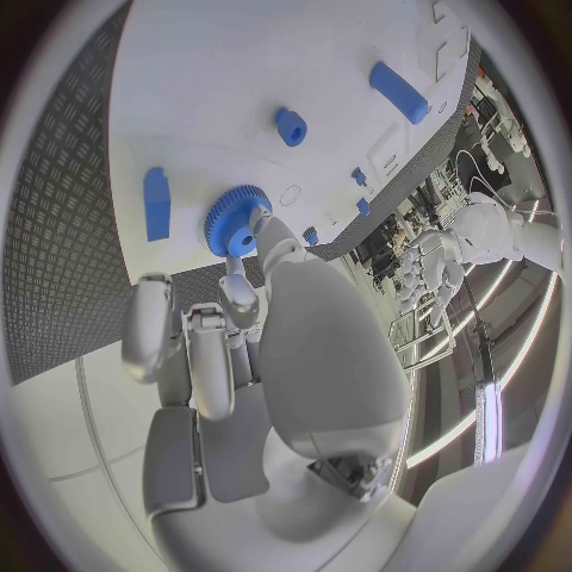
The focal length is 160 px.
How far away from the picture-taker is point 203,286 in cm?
22.9

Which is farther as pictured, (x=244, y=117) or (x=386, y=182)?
(x=386, y=182)

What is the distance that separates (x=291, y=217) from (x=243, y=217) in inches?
3.74

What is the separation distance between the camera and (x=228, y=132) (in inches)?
2.92

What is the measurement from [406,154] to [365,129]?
17.6cm

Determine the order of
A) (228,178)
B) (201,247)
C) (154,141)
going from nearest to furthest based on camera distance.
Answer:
(154,141)
(228,178)
(201,247)

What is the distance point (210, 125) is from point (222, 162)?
0.081 feet

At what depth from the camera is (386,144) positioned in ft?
0.485

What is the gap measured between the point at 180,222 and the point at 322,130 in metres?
0.126

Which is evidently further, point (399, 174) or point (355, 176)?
point (399, 174)

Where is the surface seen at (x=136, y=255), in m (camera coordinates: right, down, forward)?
(-0.117, -0.020, 0.100)

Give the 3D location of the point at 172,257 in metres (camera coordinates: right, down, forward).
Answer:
(-0.103, -0.022, 0.133)

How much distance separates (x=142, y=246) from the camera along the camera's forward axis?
3.83 inches

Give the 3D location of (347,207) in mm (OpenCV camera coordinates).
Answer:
(123, -116, 271)

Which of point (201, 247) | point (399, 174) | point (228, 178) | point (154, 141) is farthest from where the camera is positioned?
point (399, 174)

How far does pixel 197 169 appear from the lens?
0.082 metres

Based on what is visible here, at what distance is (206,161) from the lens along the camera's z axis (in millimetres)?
82

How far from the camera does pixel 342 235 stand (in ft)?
1.382

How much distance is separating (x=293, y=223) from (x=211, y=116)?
0.527 ft

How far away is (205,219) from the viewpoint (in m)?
0.119

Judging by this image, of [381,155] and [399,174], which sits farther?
[399,174]

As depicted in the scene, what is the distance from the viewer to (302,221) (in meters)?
0.221

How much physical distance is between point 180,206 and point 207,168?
0.030 m
